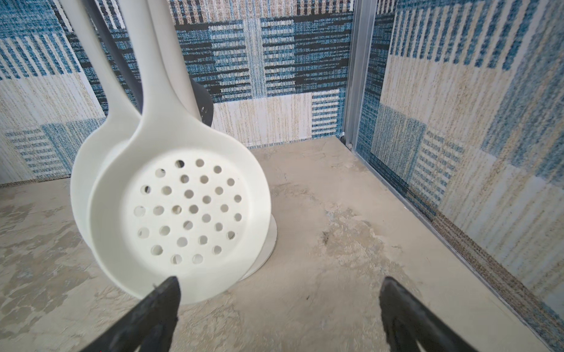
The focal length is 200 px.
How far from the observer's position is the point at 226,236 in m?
0.14

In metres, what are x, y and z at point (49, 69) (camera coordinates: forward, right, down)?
(0.387, -0.446, -0.190)

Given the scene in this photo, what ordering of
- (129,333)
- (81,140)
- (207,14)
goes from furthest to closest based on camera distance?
(81,140)
(207,14)
(129,333)

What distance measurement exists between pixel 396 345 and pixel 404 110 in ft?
1.25

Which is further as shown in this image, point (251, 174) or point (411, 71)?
point (411, 71)

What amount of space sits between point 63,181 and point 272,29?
1.779 ft

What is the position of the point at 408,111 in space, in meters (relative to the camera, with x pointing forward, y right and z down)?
(0.365, 0.224, -0.107)

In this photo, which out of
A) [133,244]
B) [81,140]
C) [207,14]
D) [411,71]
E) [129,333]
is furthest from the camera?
[81,140]

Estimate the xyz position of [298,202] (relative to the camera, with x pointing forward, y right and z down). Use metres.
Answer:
(0.349, 0.028, 0.042)

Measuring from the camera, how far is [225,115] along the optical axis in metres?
0.49

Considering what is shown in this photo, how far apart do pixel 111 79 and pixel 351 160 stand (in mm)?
409

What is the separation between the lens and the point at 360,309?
0.21 m

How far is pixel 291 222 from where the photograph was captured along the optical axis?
0.31 meters

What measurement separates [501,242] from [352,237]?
17.2 centimetres

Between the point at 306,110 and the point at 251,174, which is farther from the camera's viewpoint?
the point at 306,110

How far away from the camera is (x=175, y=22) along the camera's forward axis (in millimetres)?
388

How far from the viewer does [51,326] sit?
0.706 ft

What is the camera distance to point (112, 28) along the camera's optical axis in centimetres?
37.4

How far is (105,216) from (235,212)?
7.8 cm

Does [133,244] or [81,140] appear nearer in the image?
[133,244]

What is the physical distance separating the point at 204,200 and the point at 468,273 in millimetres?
299

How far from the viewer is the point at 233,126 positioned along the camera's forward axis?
0.51 metres

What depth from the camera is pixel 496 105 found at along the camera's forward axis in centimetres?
23.2
